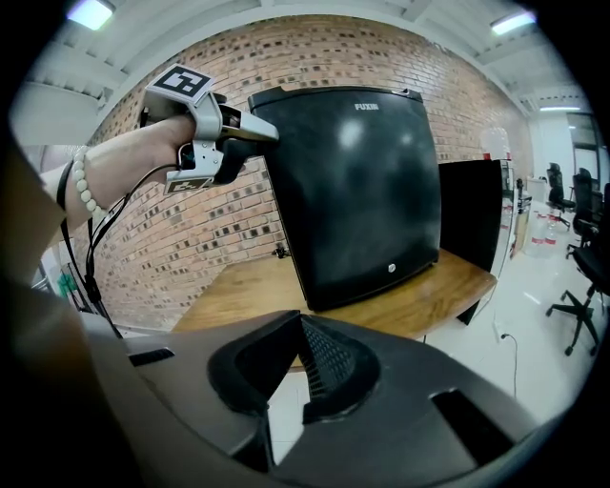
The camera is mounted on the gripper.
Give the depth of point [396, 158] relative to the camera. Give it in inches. 9.5 in
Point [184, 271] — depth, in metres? 0.912 m
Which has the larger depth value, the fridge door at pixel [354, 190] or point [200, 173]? the fridge door at pixel [354, 190]
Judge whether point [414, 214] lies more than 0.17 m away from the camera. yes
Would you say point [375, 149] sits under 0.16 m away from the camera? no
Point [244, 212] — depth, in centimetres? 82.1 cm
